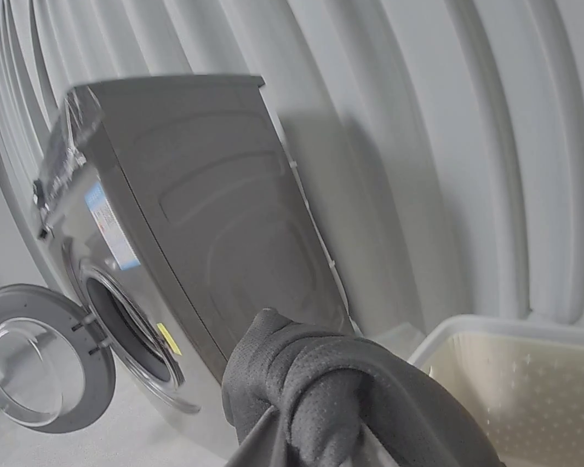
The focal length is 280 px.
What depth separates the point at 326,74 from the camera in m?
0.695

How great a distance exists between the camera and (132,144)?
335 millimetres

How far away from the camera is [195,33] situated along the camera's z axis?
2.457 feet

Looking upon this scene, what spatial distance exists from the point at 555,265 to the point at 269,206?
27.98 inches

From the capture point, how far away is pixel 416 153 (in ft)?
2.164

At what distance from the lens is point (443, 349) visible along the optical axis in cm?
35.5

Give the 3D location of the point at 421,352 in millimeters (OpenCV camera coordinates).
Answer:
(175, 160, 341)

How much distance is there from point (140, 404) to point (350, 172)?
1241 millimetres

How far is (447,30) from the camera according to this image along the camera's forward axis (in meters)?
0.475

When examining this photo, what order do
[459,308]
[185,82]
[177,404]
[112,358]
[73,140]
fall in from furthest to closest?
[459,308] > [112,358] > [177,404] > [185,82] > [73,140]

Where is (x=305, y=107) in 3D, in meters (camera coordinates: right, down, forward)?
(0.035, -0.335, 0.725)

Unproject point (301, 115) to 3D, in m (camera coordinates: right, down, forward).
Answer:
(0.022, -0.312, 0.727)

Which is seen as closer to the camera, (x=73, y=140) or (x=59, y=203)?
(x=73, y=140)

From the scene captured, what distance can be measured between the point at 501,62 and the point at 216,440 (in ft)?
3.560

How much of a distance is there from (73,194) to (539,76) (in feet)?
2.842

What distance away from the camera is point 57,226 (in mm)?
471

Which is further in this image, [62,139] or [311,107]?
[311,107]

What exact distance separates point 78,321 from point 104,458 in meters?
0.642

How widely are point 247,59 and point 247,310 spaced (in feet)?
2.317

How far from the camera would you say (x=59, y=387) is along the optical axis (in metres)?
0.583

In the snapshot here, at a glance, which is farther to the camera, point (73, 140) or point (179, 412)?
point (179, 412)

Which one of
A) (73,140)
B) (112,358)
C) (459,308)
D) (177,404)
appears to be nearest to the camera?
(73,140)

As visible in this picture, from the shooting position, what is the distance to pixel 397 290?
2.775 feet
